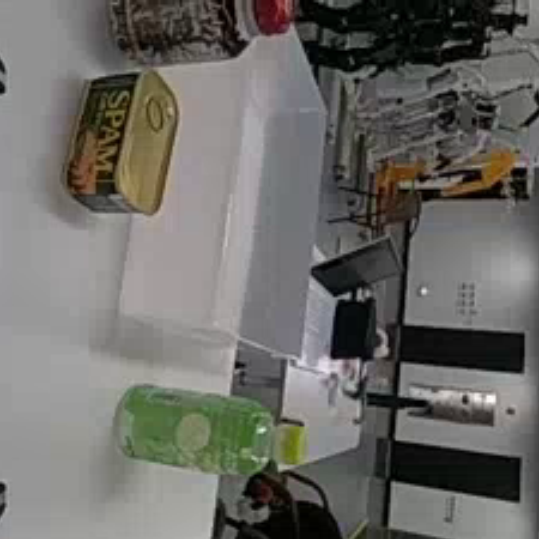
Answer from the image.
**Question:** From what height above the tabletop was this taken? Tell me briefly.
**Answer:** The camera is at 25.3 centimetres.

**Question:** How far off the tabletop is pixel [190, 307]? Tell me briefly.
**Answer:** Its height is 6.4 centimetres.

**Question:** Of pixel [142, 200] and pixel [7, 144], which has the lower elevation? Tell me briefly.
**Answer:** Pixel [7, 144] is lower.

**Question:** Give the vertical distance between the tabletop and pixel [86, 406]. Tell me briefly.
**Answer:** Its height is 0.0 centimetres.

